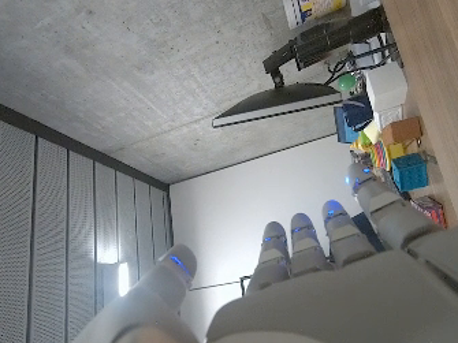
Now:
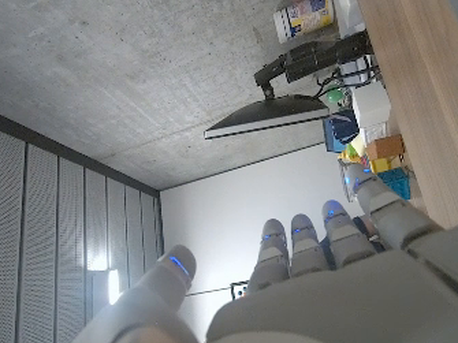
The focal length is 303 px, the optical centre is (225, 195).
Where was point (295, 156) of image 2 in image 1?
[306, 148]
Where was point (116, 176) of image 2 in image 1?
[125, 170]
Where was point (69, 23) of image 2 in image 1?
[75, 13]
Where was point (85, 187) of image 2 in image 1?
[95, 181]
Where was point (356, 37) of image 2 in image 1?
[370, 14]
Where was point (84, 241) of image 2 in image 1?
[94, 235]
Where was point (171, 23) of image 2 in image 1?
[178, 11]
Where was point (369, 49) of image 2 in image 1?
[385, 26]
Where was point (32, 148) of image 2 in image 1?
[41, 141]
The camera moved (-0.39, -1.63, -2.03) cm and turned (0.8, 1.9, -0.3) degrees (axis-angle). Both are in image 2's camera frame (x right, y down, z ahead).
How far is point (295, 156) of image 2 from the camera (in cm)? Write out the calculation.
Match in image 1: (306, 148)
Lens distortion: small
With the camera's turn undone = (306, 148) rotated by (-0.8, -1.9, 0.3) degrees = (295, 153)
Shift in y = 153 - 156 = -3 px, too small to triangulate
Depth by eye ≈ 239.3 cm
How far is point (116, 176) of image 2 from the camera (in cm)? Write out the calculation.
Match in image 1: (125, 170)
Lens distortion: small
With the camera's turn undone = (125, 170) rotated by (-0.8, -1.9, 0.3) degrees = (114, 173)
Shift in y = 173 - 176 = -3 px, too small to triangulate
Depth by eye ≈ 219.9 cm
